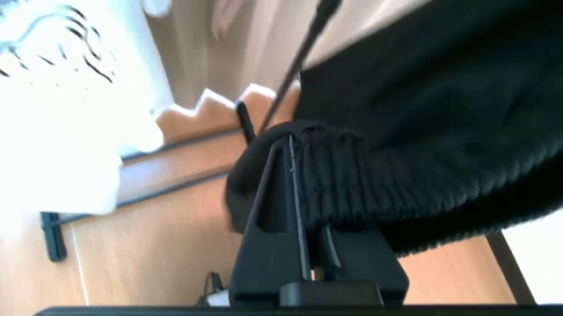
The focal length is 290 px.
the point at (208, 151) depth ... 1144 mm
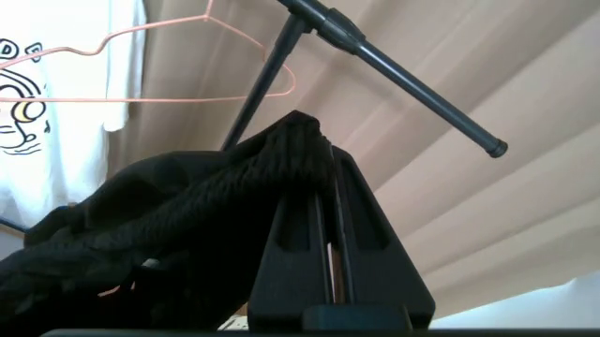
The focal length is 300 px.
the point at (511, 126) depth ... 517 mm
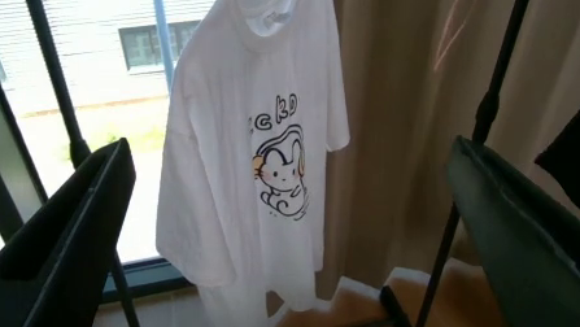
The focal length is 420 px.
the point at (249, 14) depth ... 546 mm
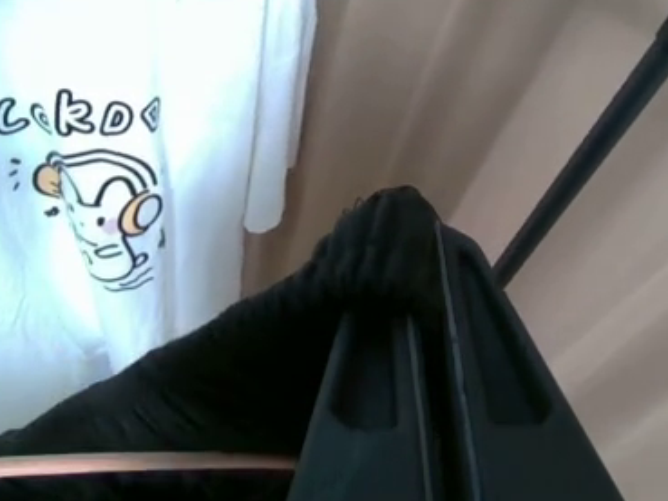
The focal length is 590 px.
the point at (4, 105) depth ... 517 mm
